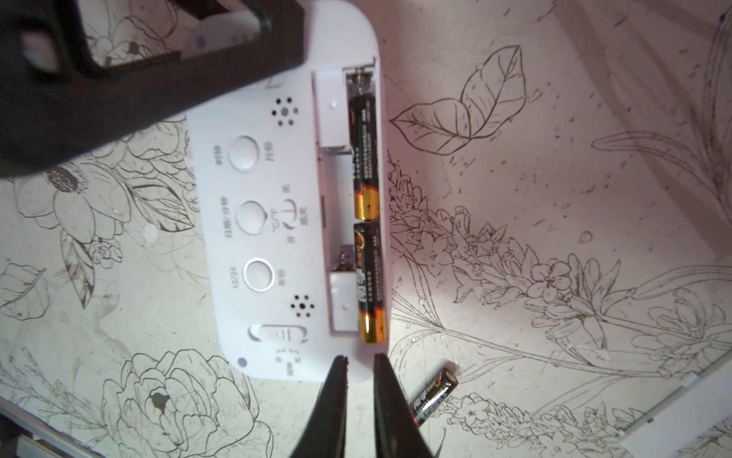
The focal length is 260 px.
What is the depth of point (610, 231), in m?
0.129
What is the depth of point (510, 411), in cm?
15.1
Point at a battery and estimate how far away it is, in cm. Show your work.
Position in the image: (370, 268)
Edges: (366, 222), (373, 342)
Size in pixels = √((373 − 366)² + (342 − 222)²) = 120 px
Physical size ≈ 4.6 cm
Distance from the camera = focal length × physical size / size in pixels = 260 × 4.6 / 120 = 10.0 cm
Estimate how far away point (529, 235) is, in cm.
13.4
